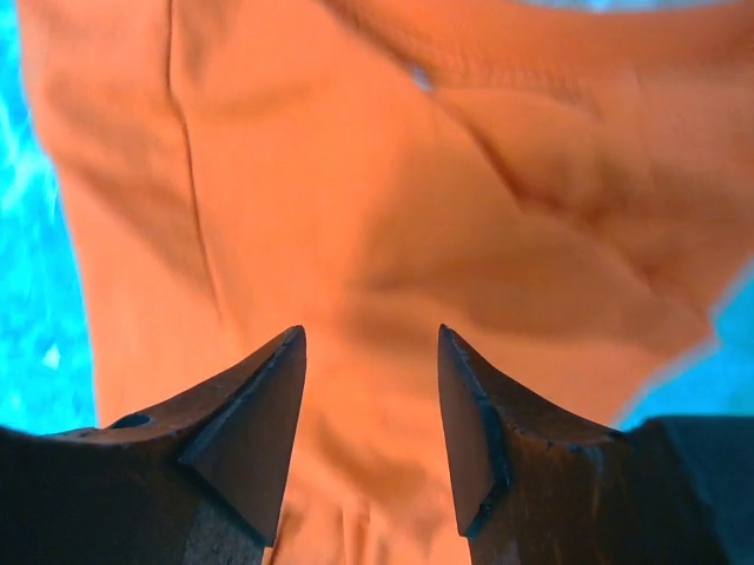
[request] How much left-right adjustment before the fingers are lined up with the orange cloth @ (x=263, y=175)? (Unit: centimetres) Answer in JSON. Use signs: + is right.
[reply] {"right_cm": -3.7}
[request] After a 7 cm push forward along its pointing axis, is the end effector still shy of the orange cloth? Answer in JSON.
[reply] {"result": false}
